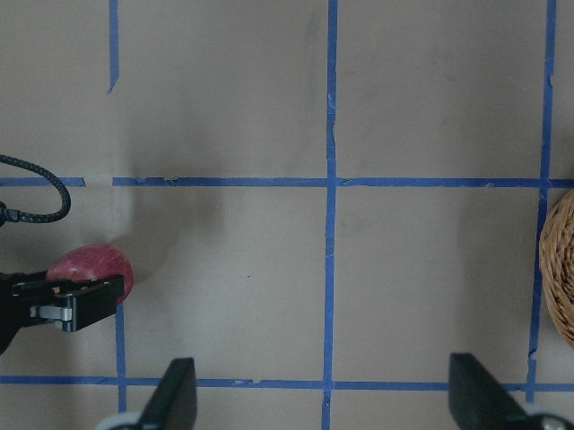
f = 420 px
(1) The wicker basket seen at x=557, y=237 doesn't move. Which way, right or left, does the dark maroon apple seen at x=99, y=260 need to travel in the image to reach it?
Solution: right
(2) Does pushing the gripper 49 cm ahead make its fingertips undershoot the dark maroon apple seen at x=99, y=260? Answer yes or no.
Solution: no
